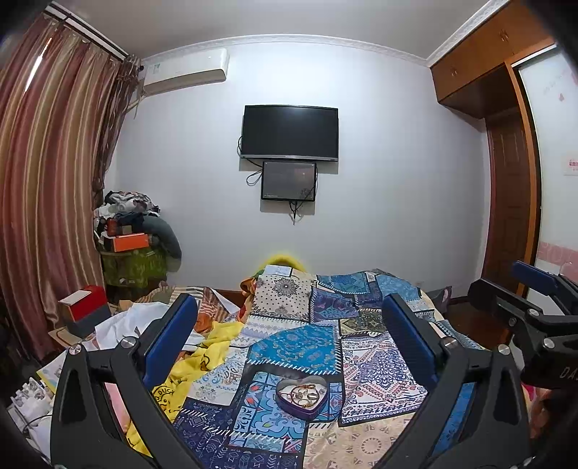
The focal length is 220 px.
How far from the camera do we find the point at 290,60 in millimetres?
1532

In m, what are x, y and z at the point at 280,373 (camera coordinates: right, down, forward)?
(-0.021, 0.308, 0.415)

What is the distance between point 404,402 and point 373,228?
1.565 metres

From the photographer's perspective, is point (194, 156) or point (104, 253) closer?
point (104, 253)

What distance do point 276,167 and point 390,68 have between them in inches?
59.74

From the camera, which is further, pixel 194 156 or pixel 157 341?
pixel 194 156

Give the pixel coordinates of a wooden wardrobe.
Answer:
(506,144)

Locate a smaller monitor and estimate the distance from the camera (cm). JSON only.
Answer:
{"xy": [289, 181], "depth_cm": 159.8}

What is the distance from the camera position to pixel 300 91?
157.4 centimetres

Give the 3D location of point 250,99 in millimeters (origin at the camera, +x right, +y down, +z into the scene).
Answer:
(-327, -1107, 1588)

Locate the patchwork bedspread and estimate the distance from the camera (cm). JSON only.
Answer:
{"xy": [293, 346], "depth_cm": 51.5}

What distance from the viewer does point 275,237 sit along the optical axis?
1733 mm

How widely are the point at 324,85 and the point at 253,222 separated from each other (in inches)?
51.51

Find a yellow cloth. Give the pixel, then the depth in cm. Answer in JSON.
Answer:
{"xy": [202, 357], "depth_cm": 51.9}

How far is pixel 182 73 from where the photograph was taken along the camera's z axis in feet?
4.623

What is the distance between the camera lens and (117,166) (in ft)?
5.396

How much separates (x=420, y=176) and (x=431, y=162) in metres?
0.203

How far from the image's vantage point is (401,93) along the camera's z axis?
5.103 ft

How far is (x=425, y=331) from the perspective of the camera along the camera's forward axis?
0.079m

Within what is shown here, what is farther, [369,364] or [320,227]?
[320,227]

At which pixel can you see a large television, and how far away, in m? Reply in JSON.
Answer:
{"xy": [290, 132], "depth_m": 1.557}

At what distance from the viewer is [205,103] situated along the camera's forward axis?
1592 millimetres
